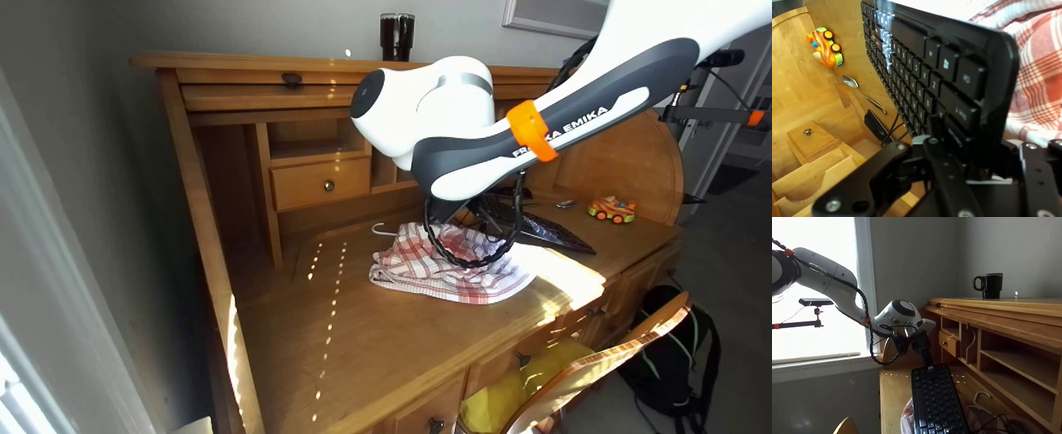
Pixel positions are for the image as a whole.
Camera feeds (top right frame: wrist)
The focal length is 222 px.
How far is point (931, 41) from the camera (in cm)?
13.7
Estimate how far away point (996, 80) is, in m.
0.09
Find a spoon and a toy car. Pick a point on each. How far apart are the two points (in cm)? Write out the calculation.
Spoon: pixel (850, 81), depth ≈ 70.6 cm
Toy car: pixel (827, 48), depth ≈ 66.1 cm
Offset across the image ≈ 11.2 cm
Depth offset = 70.6 - 66.1 = 4.5 cm
Total distance = √(offset across the image² + depth offset²) = √(11.2² + 4.5²) = 12.1 cm
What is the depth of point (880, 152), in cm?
11.6
